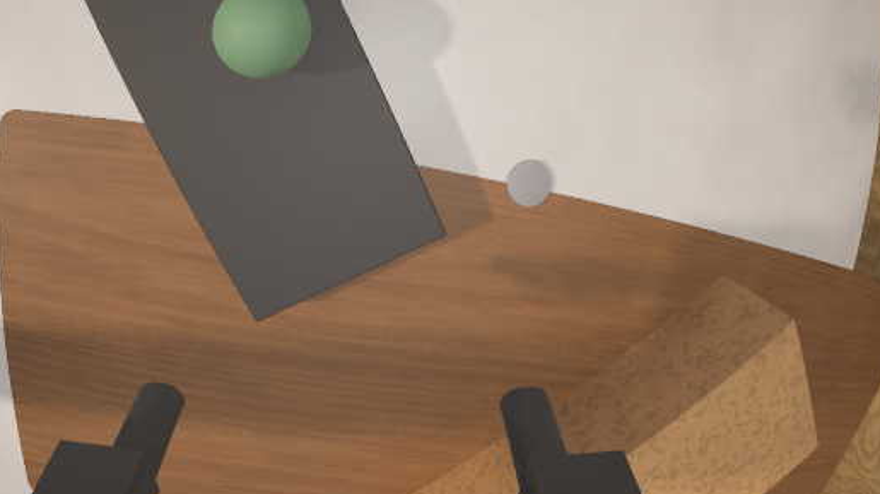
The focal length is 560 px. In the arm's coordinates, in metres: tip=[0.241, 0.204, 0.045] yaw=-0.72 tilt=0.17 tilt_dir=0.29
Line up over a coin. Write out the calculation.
Coin: pixel (528, 183)
Spot straight below the gripper: (332, 279)
Gap right in the image: about 0.086 m
Gap up in the image: about 0.034 m
Image right, in the arm's axes = (cos(yaw), sin(yaw)) = (cos(-0.72), sin(-0.72)) = (0.752, -0.659)
Image up, in the arm's axes = (-sin(yaw), cos(yaw)) = (0.659, 0.752)
Move = gap right * image right + gap up * image up = 0.086 * (0.752, -0.659) + 0.034 * (0.659, 0.752) = (0.087, -0.031) m
Goal = tip + move = (0.241, 0.204) + (0.087, -0.031) = (0.328, 0.173) m
Distance to move = sqrt(0.087^2 + (-0.031)^2) = 0.092 m
Lined up already (within 0.02 m)? 0.092 >= 0.02, so no
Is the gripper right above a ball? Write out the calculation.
Ball: pixel (262, 29)
Spot straight below the gripper: (332, 279)
Gap right in the image: about -0.021 m
Gap up in the image: about 0.095 m
Image right, in the arm's axes = (cos(yaw), sin(yaw)) = (cos(-0.72), sin(-0.72)) = (0.752, -0.659)
Image up, in the arm's axes = (-sin(yaw), cos(yaw)) = (0.659, 0.752)
Move = gap right * image right + gap up * image up = -0.021 * (0.752, -0.659) + 0.095 * (0.659, 0.752) = (0.047, 0.085) m
Goal = tip + move = (0.241, 0.204) + (0.047, 0.085) = (0.288, 0.289) m
Distance to move = sqrt(0.047^2 + 0.085^2) = 0.097 m
Lined up (within 0.02 m)? 0.097 >= 0.02, so no
